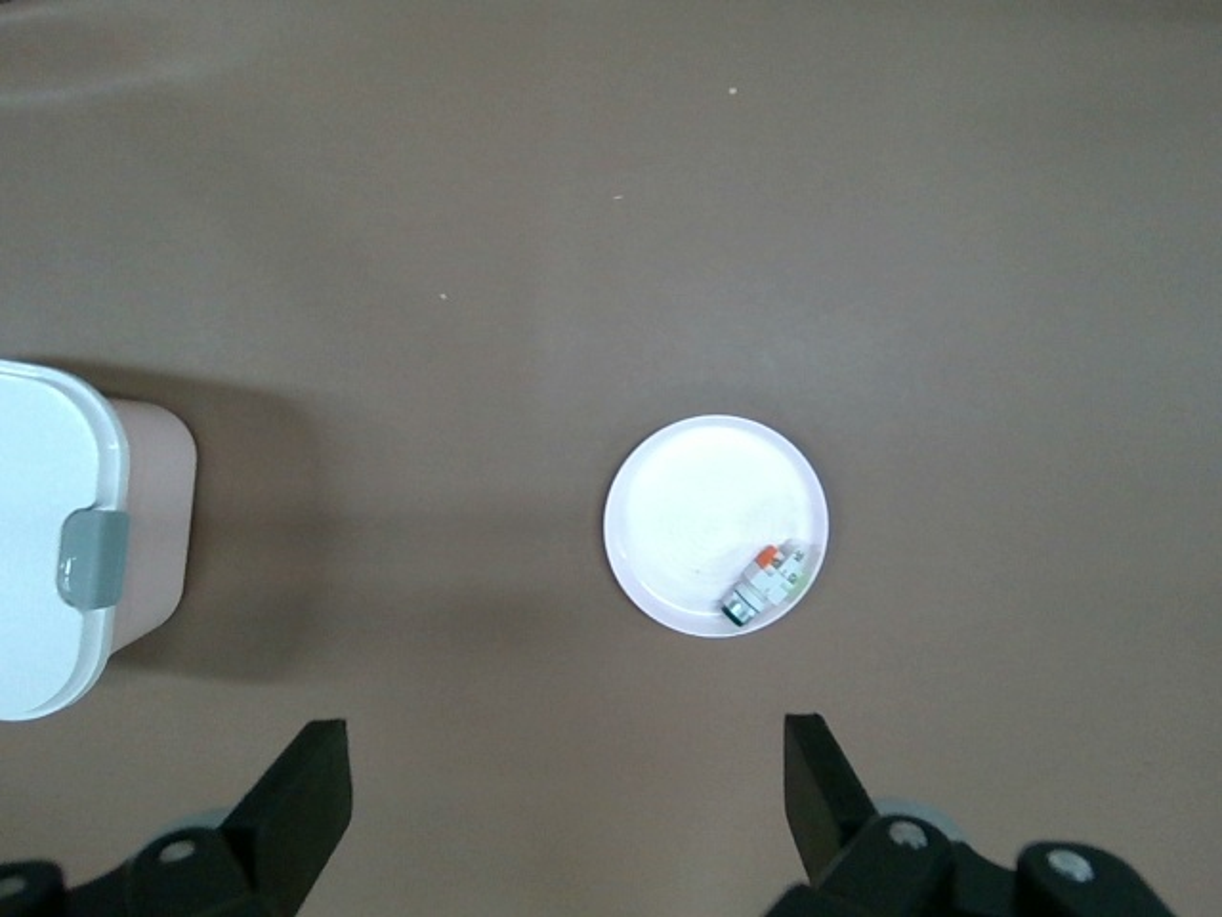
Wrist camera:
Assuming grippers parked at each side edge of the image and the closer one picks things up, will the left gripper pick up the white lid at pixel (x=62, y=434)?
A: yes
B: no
A
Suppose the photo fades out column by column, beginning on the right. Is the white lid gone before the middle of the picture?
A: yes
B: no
B
